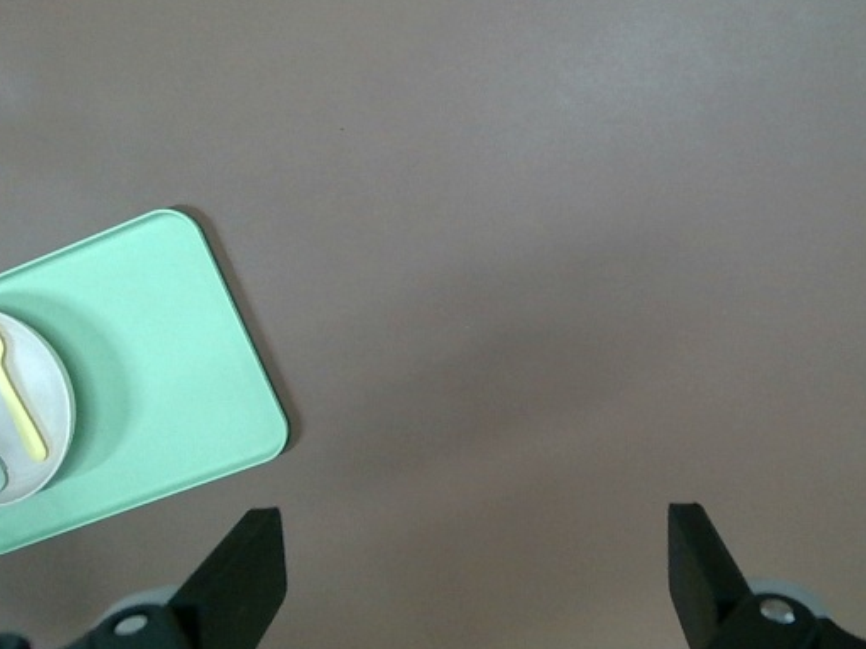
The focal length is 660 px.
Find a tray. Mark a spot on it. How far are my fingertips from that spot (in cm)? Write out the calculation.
Where the fingertips would meet: at (477, 514), depth ≈ 16.4 cm
Tray: at (180, 409), depth ≈ 65.1 cm
Forward = object depth - fingertip depth = 65.1 - 16.4 = 48.7 cm
Right of the fingertips ≈ -33.0 cm
Down from the fingertips ≈ 7.4 cm
Straight-line distance = sqrt(forward^2 + right^2 + down^2) = sqrt(48.7^2 + (-33.0)^2 + 7.4^2) = 59.3 cm
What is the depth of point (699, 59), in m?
0.565
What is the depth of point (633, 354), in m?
0.614
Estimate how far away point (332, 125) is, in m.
0.596
